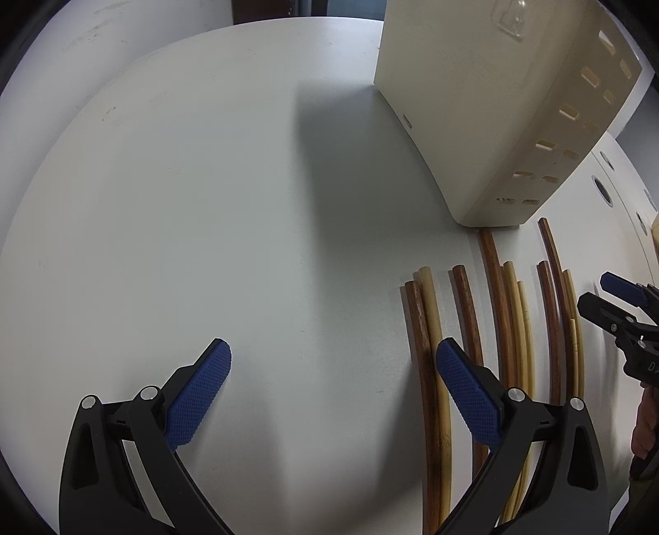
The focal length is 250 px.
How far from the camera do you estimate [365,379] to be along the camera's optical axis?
0.114 meters

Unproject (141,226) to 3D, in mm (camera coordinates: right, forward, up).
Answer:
(-134, 135, 31)

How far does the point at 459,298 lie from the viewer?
134 millimetres

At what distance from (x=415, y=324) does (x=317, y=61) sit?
0.327 meters

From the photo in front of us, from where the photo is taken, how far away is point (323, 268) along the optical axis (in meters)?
0.134

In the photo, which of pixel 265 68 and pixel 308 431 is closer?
pixel 308 431

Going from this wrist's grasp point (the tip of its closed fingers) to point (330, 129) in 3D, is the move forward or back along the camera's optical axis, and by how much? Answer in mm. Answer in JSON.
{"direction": "forward", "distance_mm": 49}

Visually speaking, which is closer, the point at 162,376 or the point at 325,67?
the point at 162,376

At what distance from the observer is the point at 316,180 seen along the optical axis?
0.515 feet

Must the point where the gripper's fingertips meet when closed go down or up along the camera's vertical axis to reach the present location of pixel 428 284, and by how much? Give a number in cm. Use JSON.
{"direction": "up", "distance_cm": 2.8}

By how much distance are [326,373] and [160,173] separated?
0.617 ft

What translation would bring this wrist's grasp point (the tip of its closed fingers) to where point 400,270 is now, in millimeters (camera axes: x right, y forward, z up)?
(36, 7, 35)

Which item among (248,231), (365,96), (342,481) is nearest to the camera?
(342,481)

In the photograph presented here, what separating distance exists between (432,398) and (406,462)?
3.8cm

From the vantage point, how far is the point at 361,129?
183 millimetres

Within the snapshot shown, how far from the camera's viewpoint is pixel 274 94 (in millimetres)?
199

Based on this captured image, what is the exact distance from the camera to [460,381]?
8.9 centimetres

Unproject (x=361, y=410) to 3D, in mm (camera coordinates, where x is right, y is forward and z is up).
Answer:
(13, 109, -67)

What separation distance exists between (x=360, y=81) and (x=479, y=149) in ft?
0.615

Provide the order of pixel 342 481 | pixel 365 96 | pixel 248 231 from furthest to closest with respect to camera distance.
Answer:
1. pixel 365 96
2. pixel 248 231
3. pixel 342 481

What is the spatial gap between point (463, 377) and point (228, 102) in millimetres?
283

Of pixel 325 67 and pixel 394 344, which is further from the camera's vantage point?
pixel 325 67

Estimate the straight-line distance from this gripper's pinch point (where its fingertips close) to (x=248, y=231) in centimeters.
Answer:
7.7

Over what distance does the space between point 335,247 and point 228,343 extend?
76 millimetres

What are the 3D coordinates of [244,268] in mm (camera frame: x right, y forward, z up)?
(-49, 130, 2)

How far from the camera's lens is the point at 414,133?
17.4 cm

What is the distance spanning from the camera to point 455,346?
103mm
